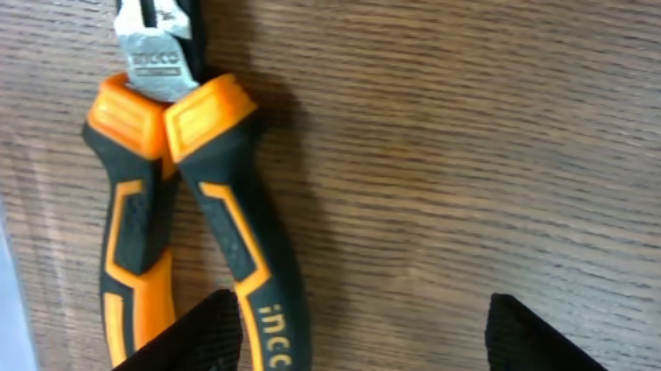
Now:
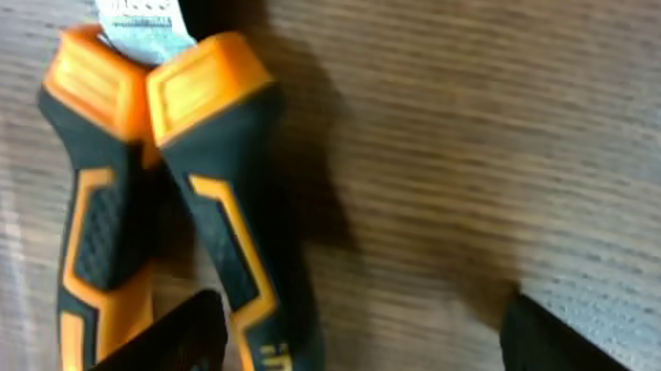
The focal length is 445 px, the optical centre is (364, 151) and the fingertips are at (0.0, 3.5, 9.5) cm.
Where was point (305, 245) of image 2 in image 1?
[289, 230]
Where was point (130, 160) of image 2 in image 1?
[154, 173]
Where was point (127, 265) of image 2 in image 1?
[153, 254]
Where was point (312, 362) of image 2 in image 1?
[300, 320]
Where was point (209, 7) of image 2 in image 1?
[204, 54]
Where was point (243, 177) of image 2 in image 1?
[240, 182]
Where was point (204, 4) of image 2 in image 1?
[201, 54]
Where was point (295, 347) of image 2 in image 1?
[286, 308]
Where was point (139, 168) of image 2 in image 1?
[160, 179]
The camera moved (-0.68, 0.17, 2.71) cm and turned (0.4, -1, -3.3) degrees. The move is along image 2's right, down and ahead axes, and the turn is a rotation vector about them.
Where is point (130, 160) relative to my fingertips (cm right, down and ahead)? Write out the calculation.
In image 1: (154, 173)
Lens distortion: small
Corrected for the turn = (154, 173) rotated by (-0.4, 1, 3.3) degrees = (162, 164)
Shift in x = 162 − 130 = 32 px
Pixels from centre = 162 − 364 = -202 px
Depth = (focal length × move right − pixels from centre × move ahead) ÷ shift = (445 × (-0.68) − (-202) × 2.71) ÷ 32 = (-302.6 − (-547.42)) ÷ 32 = 244.82 ÷ 32 = 7.7 cm
Right of the camera = (x − centre x) × depth ÷ focal length = (130 − 364) × 7.7 ÷ 445 = -4.0 cm
Down from the camera = (y − centre y) × depth ÷ focal length = (160 − 151) × 7.7 ÷ 445 = 0.2 cm
From the fingertips = (right, down, depth) − fingertips = (-4.0, 0.2, 7.7) − (0.0, 3.5, 9.5) = (-4.0, -3.3, -1.8) cm
Would the fingertips close on that exact spot? no
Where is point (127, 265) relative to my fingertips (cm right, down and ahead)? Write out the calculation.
In image 1: (153, 254)
Lens distortion: small
Corrected for the turn = (153, 254) rotated by (-0.4, 1, 3.3) degrees = (157, 244)
Shift in x = 157 − 127 = 30 px
Pixels from centre = 157 − 364 = -207 px
Depth = (focal length × move right − pixels from centre × move ahead) ÷ shift = (445 × (-0.68) − (-207) × 2.71) ÷ 30 = (-302.6 − (-560.97)) ÷ 30 = 258.37 ÷ 30 = 8.6 cm
Right of the camera = (x − centre x) × depth ÷ focal length = (127 − 364) × 8.6 ÷ 445 = -4.6 cm
Down from the camera = (y − centre y) × depth ÷ focal length = (265 − 151) × 8.6 ÷ 445 = 2.2 cm
From the fingertips = (right, down, depth) − fingertips = (-4.6, 2.2, 8.6) − (0.0, 3.5, 9.5) = (-4.6, -1.3, -0.9) cm
Would the fingertips close on that exact spot? maybe
